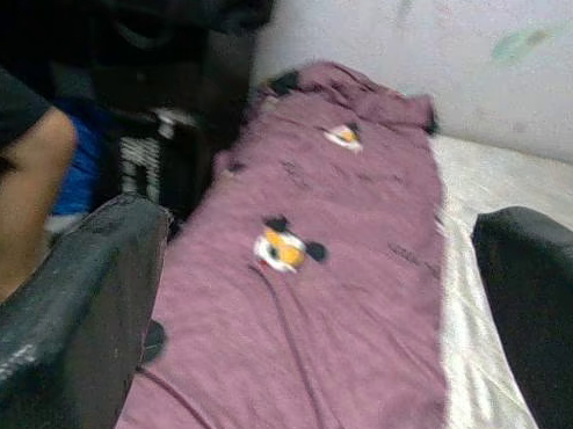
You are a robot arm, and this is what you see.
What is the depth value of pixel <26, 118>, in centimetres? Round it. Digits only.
85
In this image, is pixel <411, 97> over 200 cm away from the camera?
no
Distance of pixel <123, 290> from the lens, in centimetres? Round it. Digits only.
7
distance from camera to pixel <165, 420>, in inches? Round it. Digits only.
19
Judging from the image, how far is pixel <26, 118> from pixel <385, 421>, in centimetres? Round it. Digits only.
78
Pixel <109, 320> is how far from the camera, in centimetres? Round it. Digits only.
7
